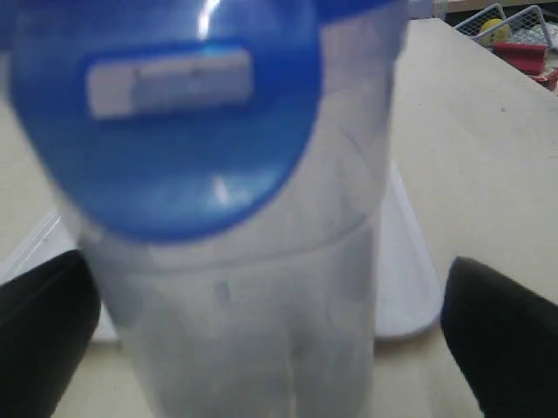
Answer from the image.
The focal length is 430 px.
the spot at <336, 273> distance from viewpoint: 23.3 cm
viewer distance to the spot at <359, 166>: 33.0 cm
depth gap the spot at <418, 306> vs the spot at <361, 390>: 3.4 cm
